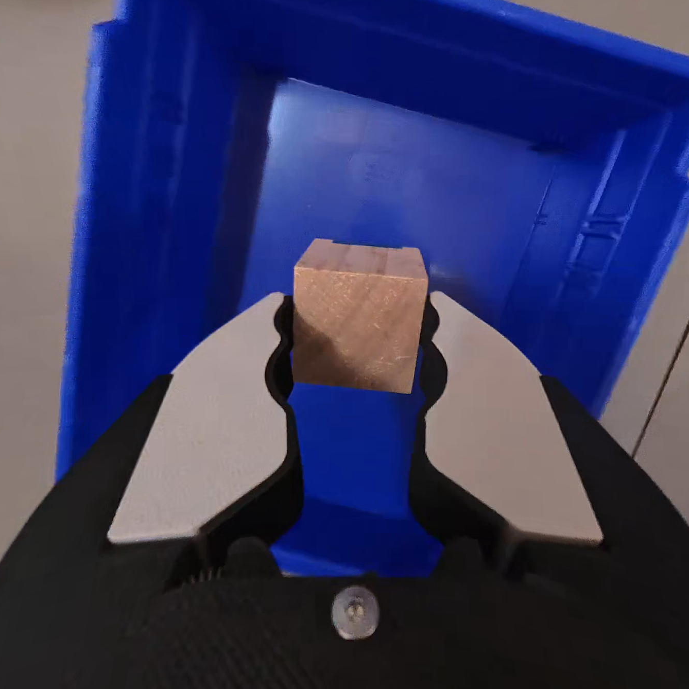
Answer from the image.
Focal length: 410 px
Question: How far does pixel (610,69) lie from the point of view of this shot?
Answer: 0.134 metres

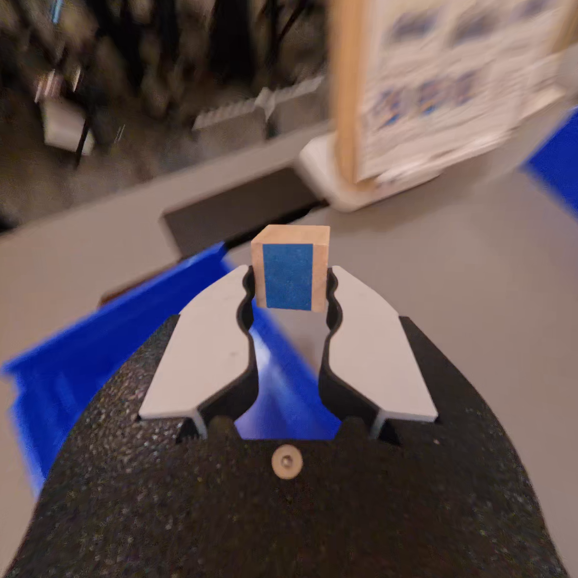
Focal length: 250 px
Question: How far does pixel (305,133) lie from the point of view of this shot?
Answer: 0.493 metres

